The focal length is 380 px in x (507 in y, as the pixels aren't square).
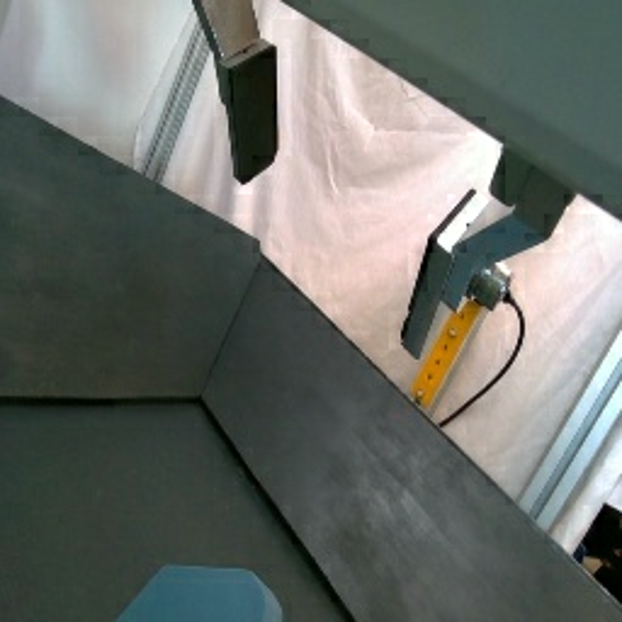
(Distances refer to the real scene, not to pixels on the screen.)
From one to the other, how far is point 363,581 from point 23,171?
44.7cm

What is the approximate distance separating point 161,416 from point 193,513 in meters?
0.115

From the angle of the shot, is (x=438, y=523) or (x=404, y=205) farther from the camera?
(x=404, y=205)

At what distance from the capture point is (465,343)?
548mm

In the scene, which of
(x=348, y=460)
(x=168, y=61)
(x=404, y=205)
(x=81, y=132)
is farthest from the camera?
(x=168, y=61)

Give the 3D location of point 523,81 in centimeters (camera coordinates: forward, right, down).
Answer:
(6.1, 3.6, -2.8)

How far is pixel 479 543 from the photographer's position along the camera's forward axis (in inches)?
16.06

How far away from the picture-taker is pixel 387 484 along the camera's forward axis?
442mm

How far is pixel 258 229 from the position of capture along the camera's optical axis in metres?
0.802

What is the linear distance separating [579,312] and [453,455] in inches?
9.04

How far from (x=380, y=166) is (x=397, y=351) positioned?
0.873 ft

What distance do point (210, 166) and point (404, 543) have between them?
2.385ft

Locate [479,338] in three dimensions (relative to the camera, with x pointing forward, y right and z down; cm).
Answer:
(56.0, 26.0, 2.8)

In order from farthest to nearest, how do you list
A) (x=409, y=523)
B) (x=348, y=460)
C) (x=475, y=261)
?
(x=348, y=460) > (x=409, y=523) > (x=475, y=261)

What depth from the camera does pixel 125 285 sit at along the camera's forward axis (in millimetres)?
427

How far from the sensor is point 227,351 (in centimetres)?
54.2

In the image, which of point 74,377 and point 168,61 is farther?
point 168,61

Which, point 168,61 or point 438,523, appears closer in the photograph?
point 438,523

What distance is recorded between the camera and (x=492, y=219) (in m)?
0.100

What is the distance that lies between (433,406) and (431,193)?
0.267 metres

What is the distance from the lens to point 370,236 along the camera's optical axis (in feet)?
2.217

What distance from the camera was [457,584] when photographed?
387 mm

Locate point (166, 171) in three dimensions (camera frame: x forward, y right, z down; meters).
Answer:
(0.933, -0.338, -0.263)
